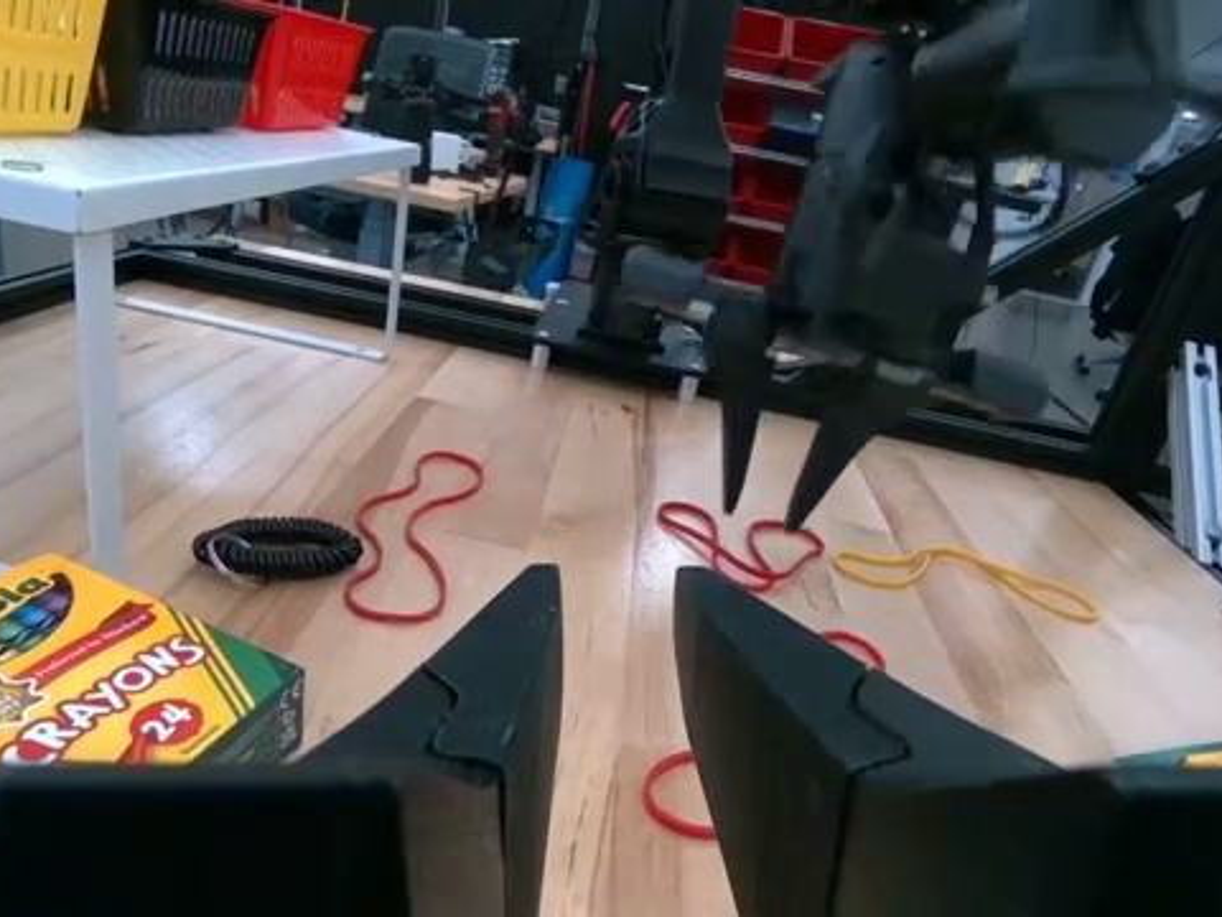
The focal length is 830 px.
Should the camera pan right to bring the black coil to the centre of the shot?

no

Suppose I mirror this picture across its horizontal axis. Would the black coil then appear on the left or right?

left

